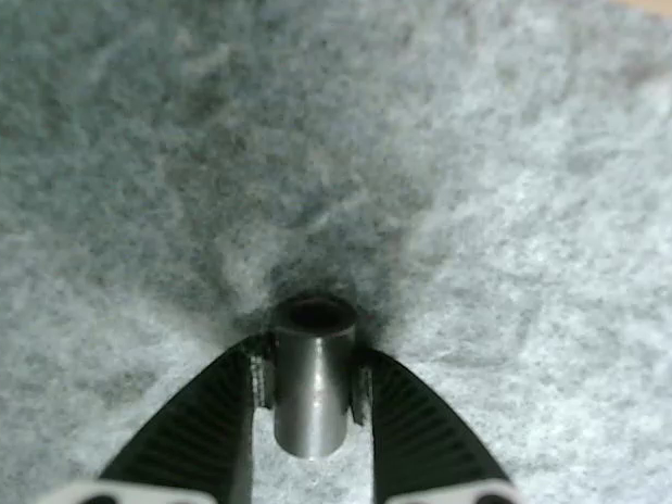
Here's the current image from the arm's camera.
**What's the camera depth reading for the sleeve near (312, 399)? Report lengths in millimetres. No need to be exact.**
113 millimeters

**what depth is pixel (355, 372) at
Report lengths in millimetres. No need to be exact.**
118 millimeters

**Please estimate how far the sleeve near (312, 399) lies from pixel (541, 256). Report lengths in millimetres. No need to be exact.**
70 millimeters

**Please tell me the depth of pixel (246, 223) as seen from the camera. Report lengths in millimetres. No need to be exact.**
130 millimeters

